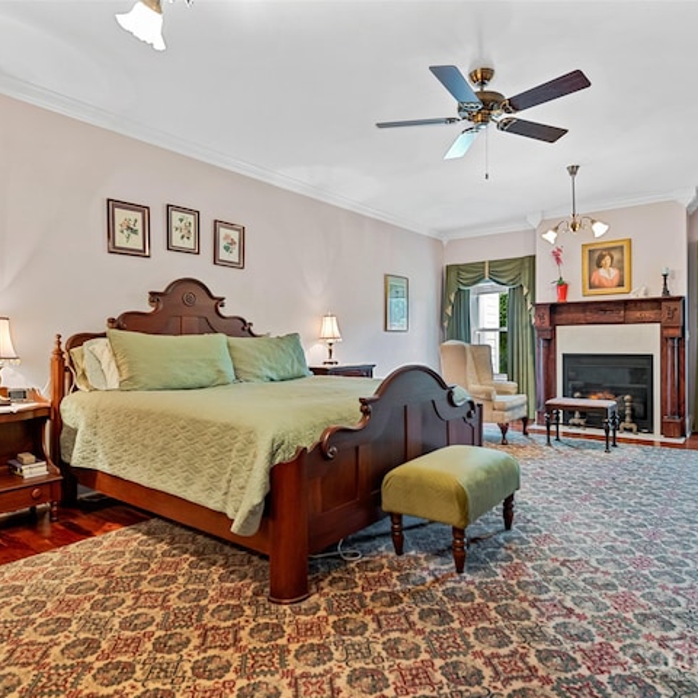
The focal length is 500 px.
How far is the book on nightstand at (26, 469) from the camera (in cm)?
305.3
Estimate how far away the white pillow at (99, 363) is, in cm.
329.3
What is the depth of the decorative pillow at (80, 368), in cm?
333.6
